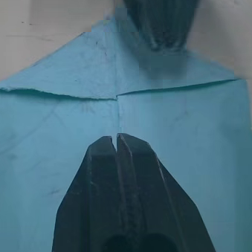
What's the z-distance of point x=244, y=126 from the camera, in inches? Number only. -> 4.4
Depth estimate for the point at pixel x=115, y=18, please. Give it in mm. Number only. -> 138
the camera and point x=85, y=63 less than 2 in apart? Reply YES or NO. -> NO
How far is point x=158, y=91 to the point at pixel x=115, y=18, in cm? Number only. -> 4.7
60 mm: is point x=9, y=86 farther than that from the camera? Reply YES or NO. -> YES
